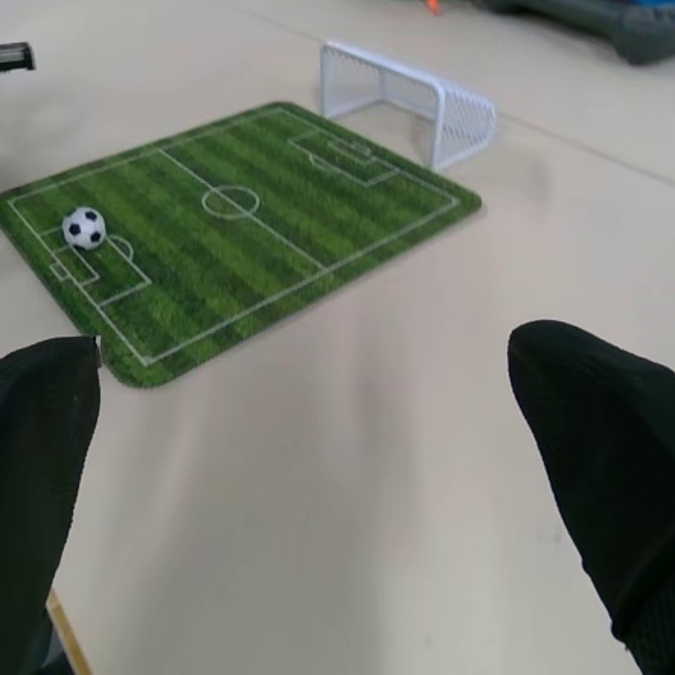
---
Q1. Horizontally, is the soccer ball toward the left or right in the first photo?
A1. left

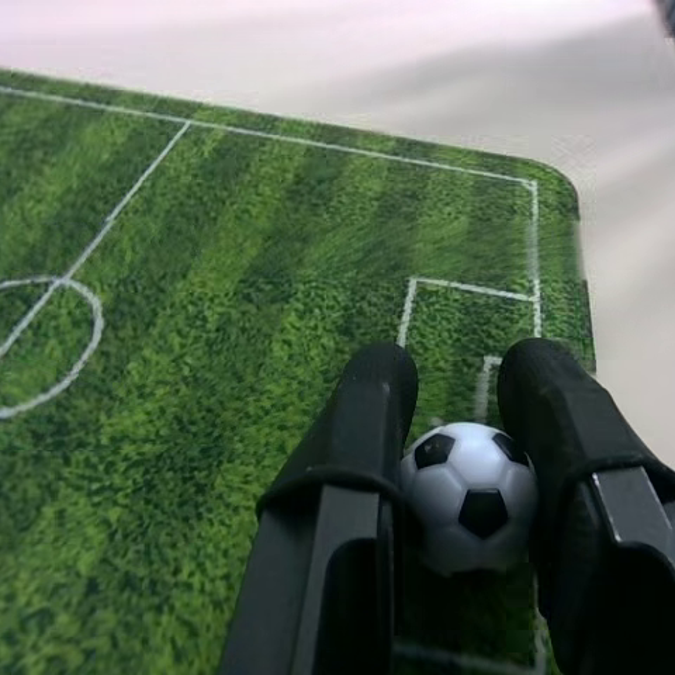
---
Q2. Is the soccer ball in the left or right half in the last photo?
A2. right

